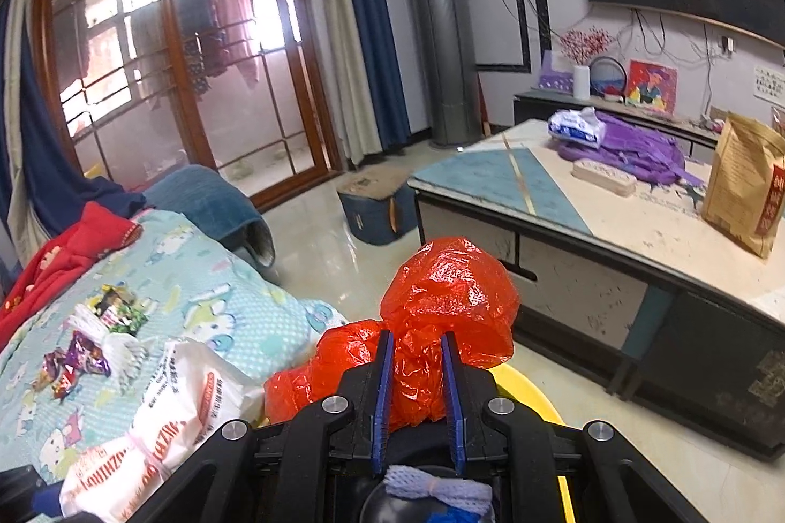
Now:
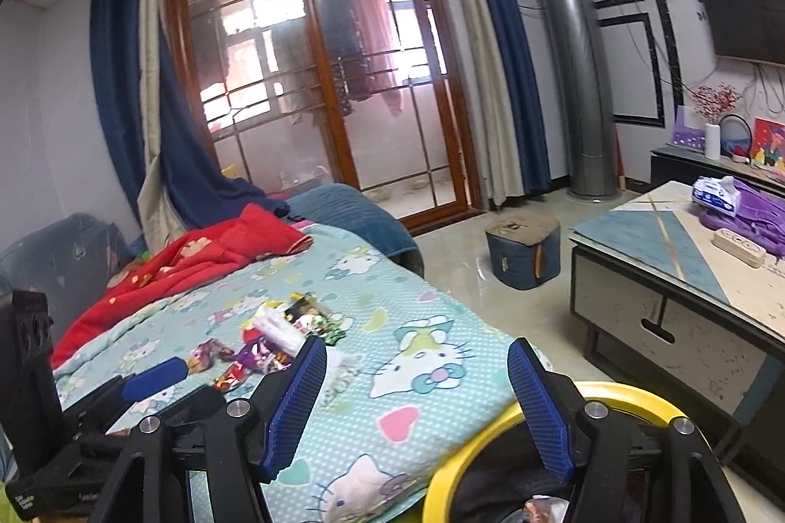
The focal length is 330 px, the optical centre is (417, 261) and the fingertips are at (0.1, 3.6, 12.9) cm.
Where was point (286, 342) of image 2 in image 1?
[94, 337]
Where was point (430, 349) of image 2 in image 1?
[206, 322]
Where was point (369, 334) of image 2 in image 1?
[166, 315]
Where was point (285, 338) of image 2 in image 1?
[93, 333]
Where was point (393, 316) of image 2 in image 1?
[185, 292]
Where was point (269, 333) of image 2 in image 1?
[81, 330]
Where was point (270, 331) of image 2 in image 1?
[81, 328]
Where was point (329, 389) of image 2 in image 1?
[121, 377]
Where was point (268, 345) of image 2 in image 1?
[83, 343]
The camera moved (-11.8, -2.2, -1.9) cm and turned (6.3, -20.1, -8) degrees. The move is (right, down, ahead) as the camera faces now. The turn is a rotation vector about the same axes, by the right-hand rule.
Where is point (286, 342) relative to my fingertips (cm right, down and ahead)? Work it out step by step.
In image 1: (94, 337)
Lens distortion: too large to triangulate
Estimated depth ~ 32.7 cm
Right of the camera ~ -14.0 cm
Down from the camera ~ 8.8 cm
From the fingertips = (right, down, depth) - fingertips = (-14.0, 8.8, 32.7) - (0.1, 3.6, 12.9) = (-14.1, 5.2, 19.8) cm
If I closed now, would that point be between the fingertips? no
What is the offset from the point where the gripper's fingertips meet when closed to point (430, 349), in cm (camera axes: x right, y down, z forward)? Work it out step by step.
In image 1: (206, 322)
Lens distortion: too large to triangulate
Estimated depth ~ 32.1 cm
Right of the camera ~ 1.3 cm
Down from the camera ~ 8.8 cm
From the fingertips = (right, down, depth) - fingertips = (1.3, 8.8, 32.1) - (0.1, 3.6, 12.9) = (1.2, 5.2, 19.2) cm
If I closed now, would that point be between the fingertips? no
